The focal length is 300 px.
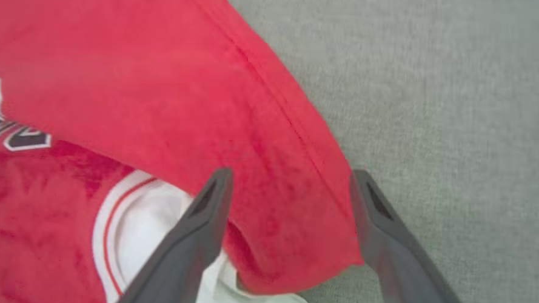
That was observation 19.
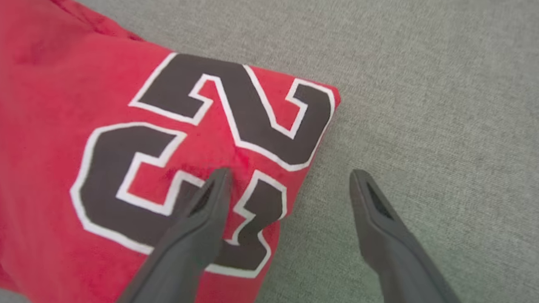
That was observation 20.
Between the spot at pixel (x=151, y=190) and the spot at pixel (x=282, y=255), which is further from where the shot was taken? the spot at pixel (x=282, y=255)
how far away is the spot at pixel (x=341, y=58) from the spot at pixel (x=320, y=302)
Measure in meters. 0.128m
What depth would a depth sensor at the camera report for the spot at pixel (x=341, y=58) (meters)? 0.169m
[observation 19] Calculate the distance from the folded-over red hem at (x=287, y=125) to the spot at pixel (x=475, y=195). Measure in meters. 0.110m
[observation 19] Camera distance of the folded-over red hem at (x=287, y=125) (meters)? 0.166m
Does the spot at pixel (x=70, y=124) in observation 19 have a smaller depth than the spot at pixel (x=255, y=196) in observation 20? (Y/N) N
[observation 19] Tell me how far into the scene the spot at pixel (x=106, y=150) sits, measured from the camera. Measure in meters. 0.167m
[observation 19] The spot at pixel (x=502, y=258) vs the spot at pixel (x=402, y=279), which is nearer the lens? the spot at pixel (x=402, y=279)
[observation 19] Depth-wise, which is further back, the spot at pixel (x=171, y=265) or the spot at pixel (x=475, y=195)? the spot at pixel (x=475, y=195)
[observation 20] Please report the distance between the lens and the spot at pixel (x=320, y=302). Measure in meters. 0.137m
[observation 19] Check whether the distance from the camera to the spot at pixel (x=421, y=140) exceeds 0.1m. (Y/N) Y
